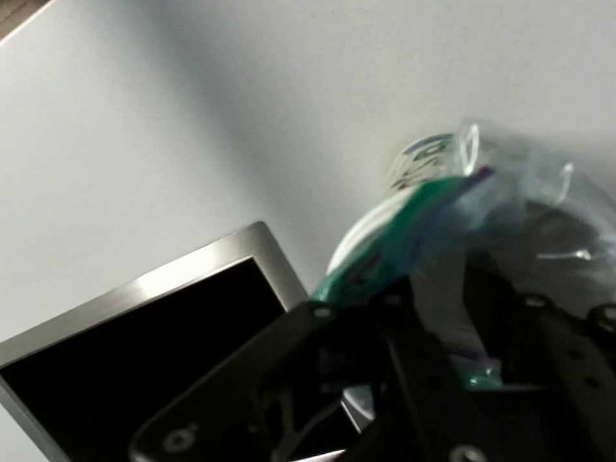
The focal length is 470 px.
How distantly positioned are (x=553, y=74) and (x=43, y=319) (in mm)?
359

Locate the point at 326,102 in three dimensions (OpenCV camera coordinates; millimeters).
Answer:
(10, -65, 238)

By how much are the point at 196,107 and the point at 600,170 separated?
0.680ft

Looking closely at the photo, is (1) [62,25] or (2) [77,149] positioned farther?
(2) [77,149]

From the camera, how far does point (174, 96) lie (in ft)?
0.853

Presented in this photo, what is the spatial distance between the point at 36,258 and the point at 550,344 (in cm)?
33.2

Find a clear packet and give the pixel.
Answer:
[473,219]

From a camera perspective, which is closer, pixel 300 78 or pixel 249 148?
pixel 300 78

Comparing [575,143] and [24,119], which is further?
[24,119]

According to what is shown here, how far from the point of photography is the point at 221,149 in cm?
26.5

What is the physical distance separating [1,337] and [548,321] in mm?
393

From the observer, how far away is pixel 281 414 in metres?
0.102

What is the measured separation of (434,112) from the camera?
0.739 ft

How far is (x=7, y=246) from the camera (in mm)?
335

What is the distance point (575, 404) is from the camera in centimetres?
7.8

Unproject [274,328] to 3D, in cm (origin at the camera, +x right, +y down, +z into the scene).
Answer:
(-0.8, 2.4, 11.5)

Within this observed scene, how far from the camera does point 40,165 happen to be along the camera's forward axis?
302 mm

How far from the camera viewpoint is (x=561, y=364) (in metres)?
0.090
